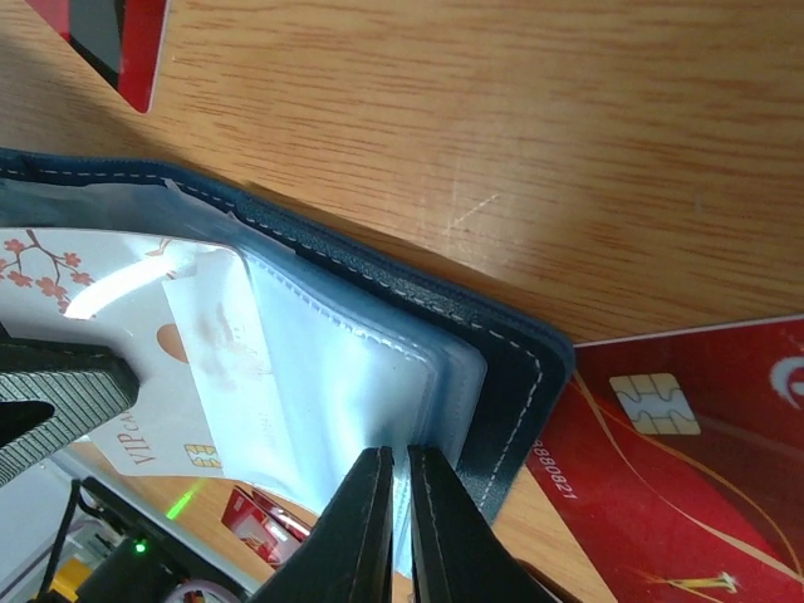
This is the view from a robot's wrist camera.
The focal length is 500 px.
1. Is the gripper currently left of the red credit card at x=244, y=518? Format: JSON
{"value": false}
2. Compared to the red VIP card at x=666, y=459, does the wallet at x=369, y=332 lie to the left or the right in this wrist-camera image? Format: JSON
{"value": "left"}
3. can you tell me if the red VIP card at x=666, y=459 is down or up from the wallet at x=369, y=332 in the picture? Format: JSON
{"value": "down"}
